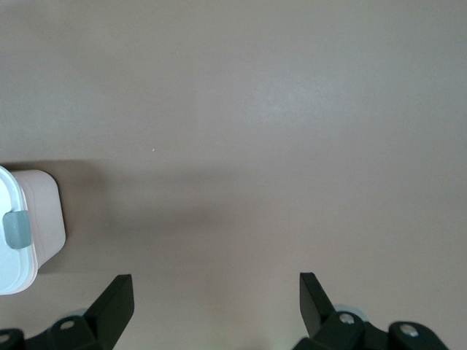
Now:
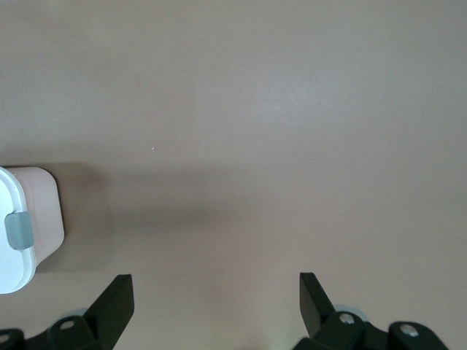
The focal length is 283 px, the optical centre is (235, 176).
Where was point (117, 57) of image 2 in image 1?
[117, 59]
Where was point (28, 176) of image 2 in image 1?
[28, 177]
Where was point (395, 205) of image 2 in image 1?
[395, 205]
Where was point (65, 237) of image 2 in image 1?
[67, 238]
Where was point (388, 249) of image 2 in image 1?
[388, 249]
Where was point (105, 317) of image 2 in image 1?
on the gripper
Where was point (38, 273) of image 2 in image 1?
[40, 274]
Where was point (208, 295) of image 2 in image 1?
[209, 296]
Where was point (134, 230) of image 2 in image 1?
[135, 231]
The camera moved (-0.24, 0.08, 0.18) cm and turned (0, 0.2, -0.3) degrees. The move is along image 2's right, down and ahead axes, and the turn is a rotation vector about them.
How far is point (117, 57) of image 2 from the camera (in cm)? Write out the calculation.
Same point in image 1: (117, 59)
Lens distortion: small
Corrected for the turn = (117, 59) rotated by (0, -0.2, 0.3) degrees = (116, 58)
Disparity in x = 116 - 117 = -1 px, too small to triangulate
Depth by eye ~ 57.3 cm
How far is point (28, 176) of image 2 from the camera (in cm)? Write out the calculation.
Same point in image 1: (28, 177)
Lens distortion: small
Corrected for the turn = (28, 177) rotated by (0, -0.2, 0.3) degrees = (26, 176)
Disparity in x = 26 - 28 = -2 px, too small to triangulate
Depth by eye ~ 54.0 cm
